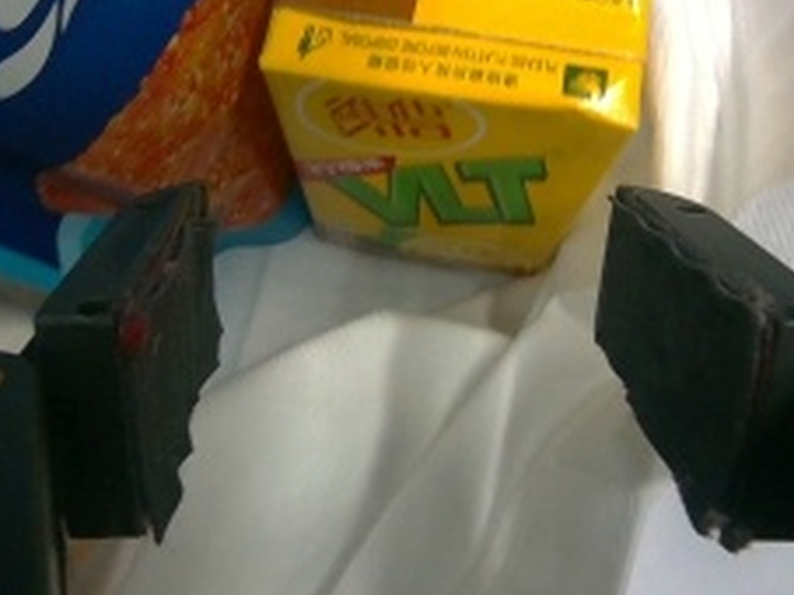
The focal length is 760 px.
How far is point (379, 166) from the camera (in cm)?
16.0
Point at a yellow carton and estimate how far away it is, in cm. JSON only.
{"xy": [456, 50], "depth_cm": 12.6}
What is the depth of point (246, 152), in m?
0.174
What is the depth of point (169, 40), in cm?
13.1
